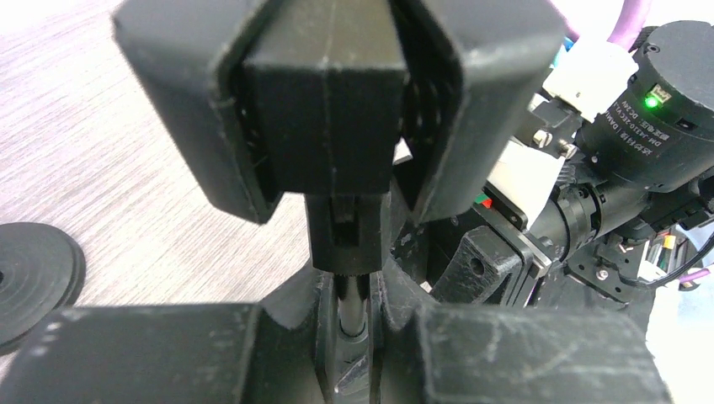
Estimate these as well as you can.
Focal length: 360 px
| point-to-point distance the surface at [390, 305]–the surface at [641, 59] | 6 inches |
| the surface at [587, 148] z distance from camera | 7 inches |
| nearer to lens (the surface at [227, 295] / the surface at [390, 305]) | the surface at [390, 305] |
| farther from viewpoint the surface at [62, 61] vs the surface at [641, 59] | the surface at [62, 61] |
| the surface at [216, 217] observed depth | 14 inches |
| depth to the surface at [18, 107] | 16 inches |
